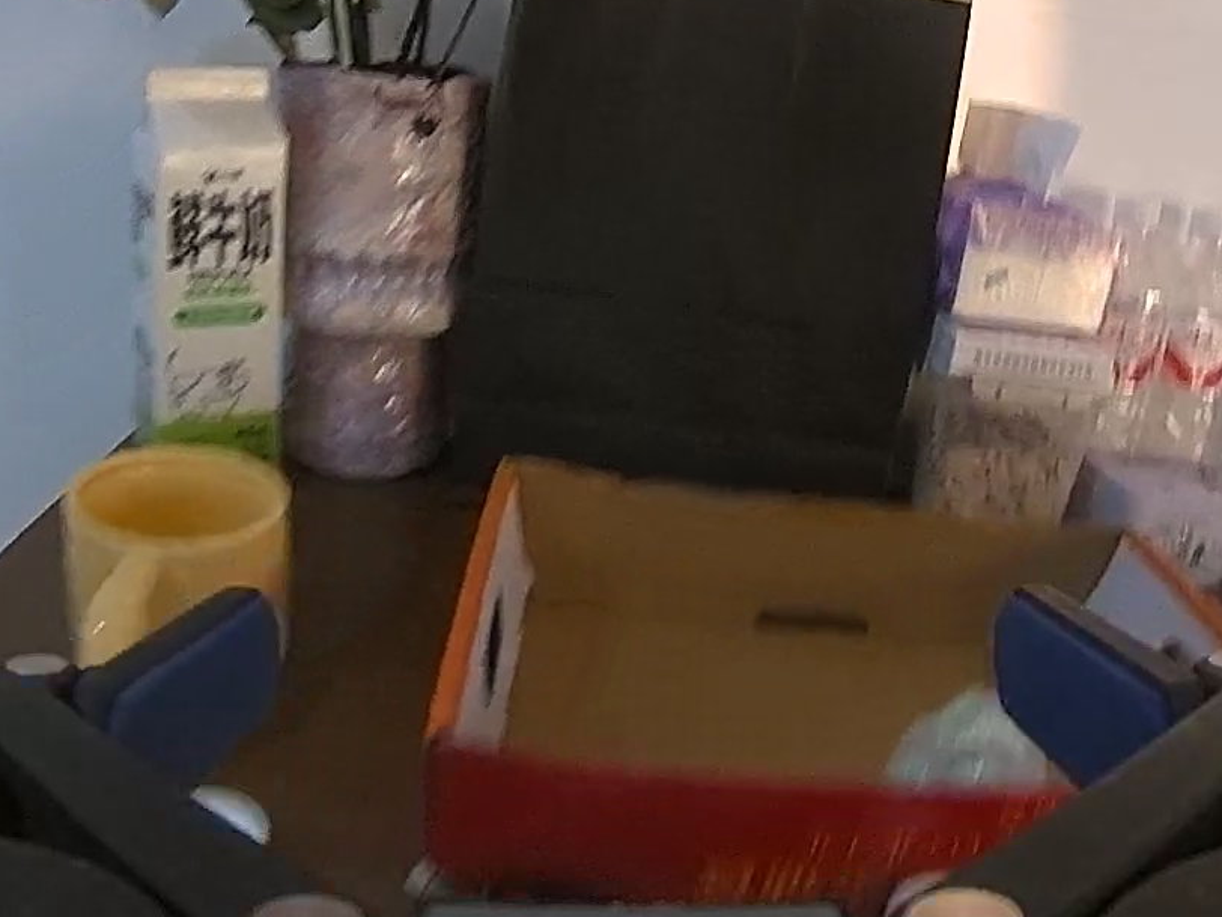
Q: Advising a photographer using on-camera flash on two matching objects: which risks being overexposed, the vase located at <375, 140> or the yellow mug?
A: The yellow mug.
Q: Suppose the image is a map with north at the top. Is the vase north of the yellow mug?
A: Yes.
Q: Turn this picture upside down. Is the yellow mug then on the right or left of the vase?
A: Right.
Q: Turning the picture a quarter turn counterclockwise, is the vase then below or above the yellow mug?
A: Above.
Q: If both were the same real size, which would look smaller in the photo: the yellow mug or the vase?
A: The vase.
Q: Would turning the camera to the left make the milk carton located at <208, 146> drift toward the edge of the frame?
A: No.
